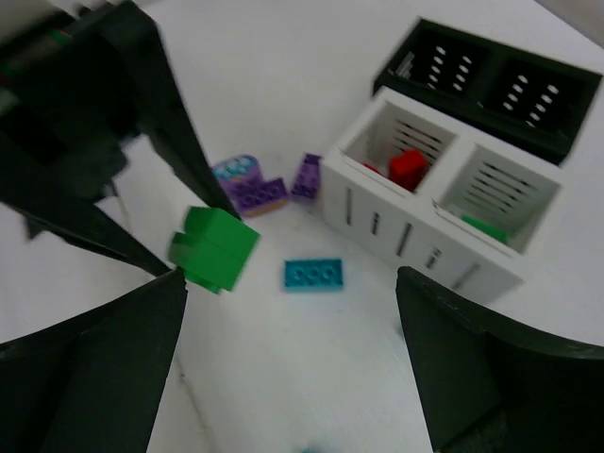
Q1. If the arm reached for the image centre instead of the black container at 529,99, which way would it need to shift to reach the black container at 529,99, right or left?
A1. right

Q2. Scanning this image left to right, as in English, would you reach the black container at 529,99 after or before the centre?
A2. after

